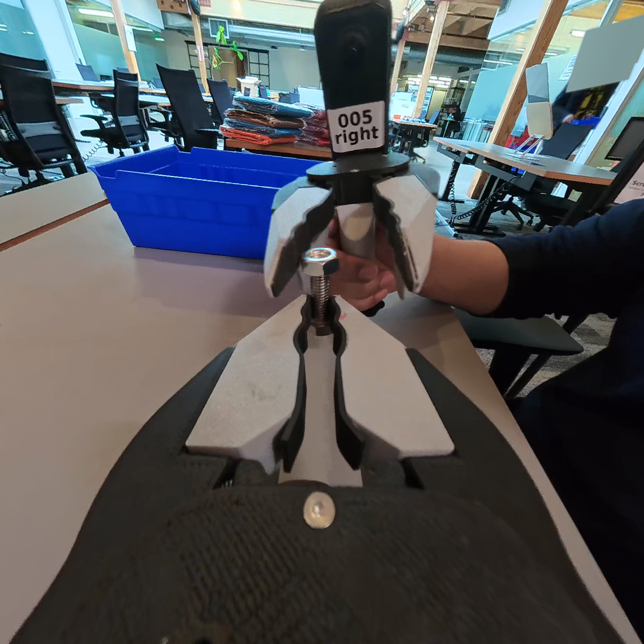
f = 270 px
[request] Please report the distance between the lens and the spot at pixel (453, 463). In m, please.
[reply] 0.062 m
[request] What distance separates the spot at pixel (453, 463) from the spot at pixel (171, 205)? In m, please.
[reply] 0.397 m
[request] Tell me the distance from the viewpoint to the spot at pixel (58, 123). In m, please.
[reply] 2.236 m
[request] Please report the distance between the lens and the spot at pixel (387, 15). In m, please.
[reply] 0.147 m
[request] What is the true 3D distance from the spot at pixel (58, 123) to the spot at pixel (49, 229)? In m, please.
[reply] 2.951 m
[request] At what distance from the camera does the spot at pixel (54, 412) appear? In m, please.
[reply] 0.191 m
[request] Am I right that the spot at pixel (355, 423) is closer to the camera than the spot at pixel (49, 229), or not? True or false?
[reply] true
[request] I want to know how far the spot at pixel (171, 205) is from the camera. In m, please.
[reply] 0.340 m
